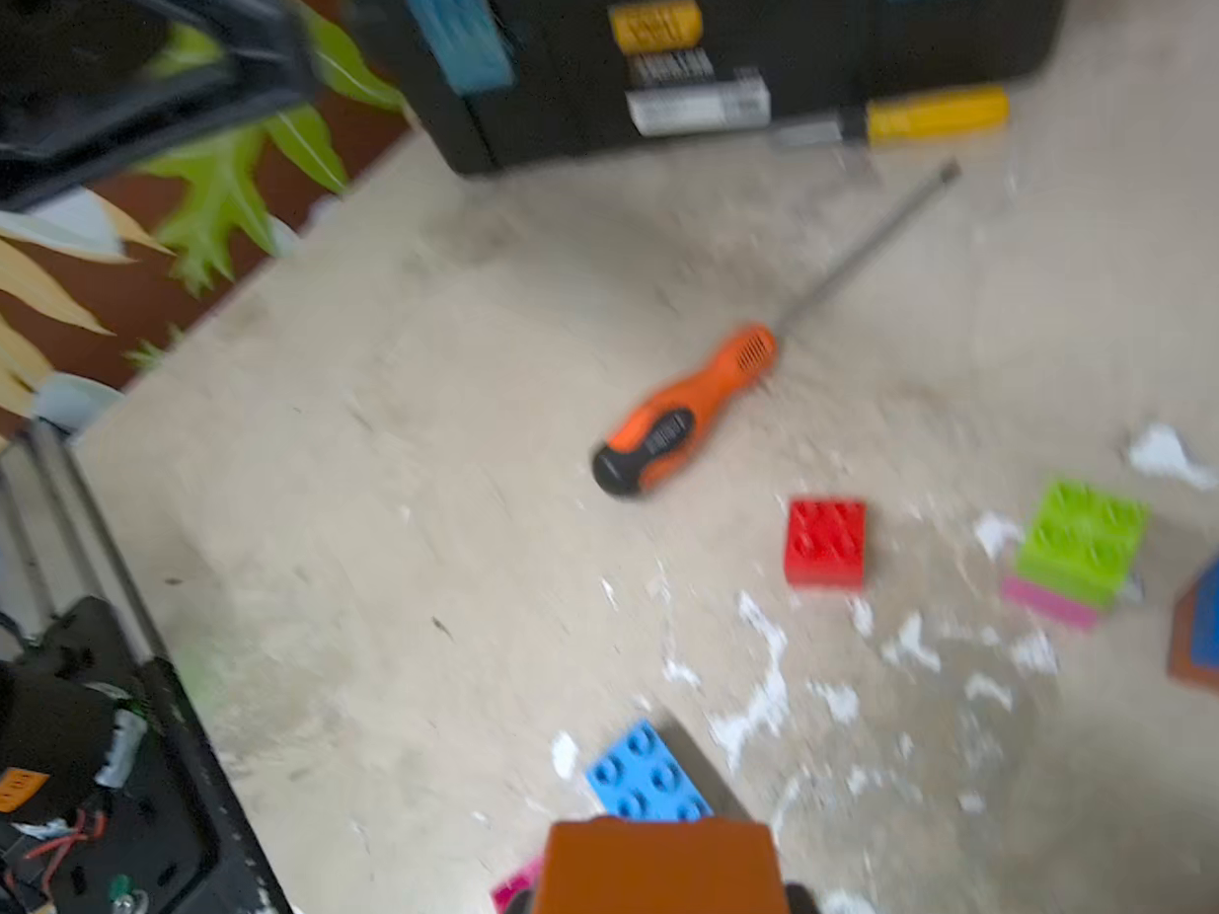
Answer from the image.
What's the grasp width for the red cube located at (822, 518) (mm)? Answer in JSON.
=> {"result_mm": 31}
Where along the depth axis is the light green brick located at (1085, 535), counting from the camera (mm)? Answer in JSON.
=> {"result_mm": 228}
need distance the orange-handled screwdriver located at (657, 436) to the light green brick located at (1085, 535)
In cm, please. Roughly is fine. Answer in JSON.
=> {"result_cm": 17}
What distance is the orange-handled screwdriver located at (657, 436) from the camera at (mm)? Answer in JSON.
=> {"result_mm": 308}
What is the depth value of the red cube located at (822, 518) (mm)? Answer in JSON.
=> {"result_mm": 279}
